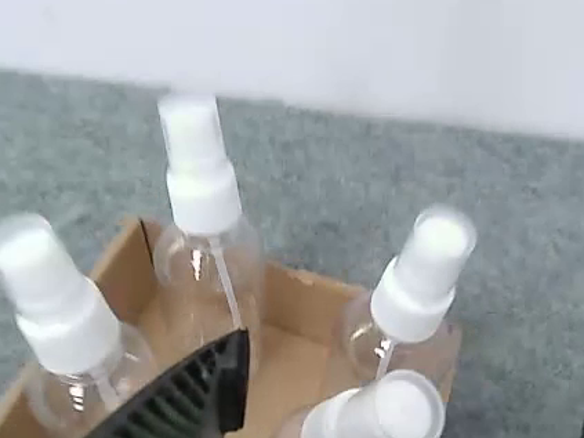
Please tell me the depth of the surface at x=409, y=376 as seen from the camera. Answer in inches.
about 6.0 in
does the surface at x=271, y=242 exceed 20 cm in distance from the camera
yes
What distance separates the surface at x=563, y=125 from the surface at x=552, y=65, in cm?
about 5.1 cm
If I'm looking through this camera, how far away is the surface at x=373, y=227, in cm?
about 36.5 cm
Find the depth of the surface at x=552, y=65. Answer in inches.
about 15.4 in
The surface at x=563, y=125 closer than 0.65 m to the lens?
yes
